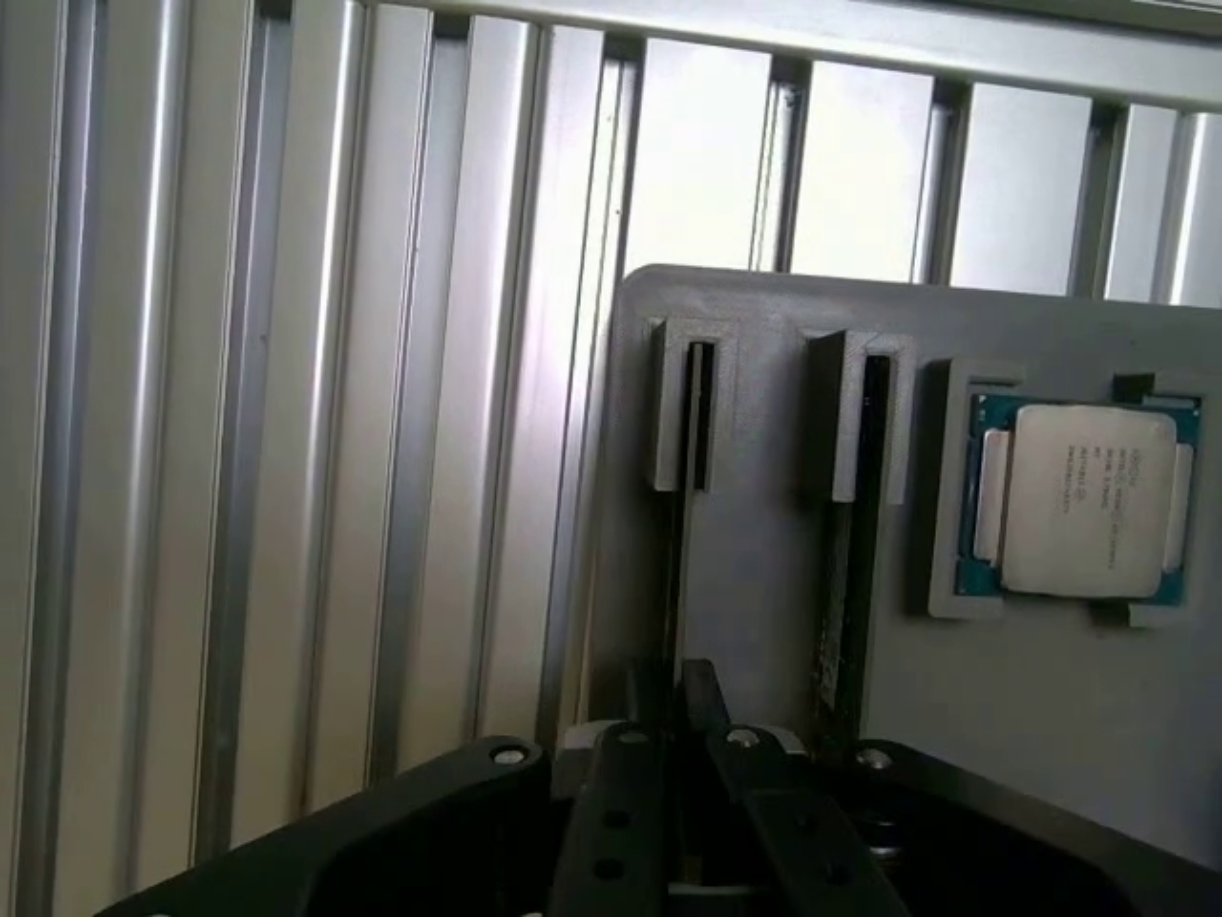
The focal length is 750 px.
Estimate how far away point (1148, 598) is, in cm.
16.7
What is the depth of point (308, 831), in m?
0.08
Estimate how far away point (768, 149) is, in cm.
17.9
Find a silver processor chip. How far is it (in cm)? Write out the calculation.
Location: (1093, 469)
Edges: (1080, 597), (1097, 407)
Span in the image = sqrt((1097 - 1080)^2 + (597 - 407)^2) = 191 px
True span ≈ 4.2 cm
Depth = focal length * true span / span in the image = 750 * 4.2 / 191 = 16.5 cm
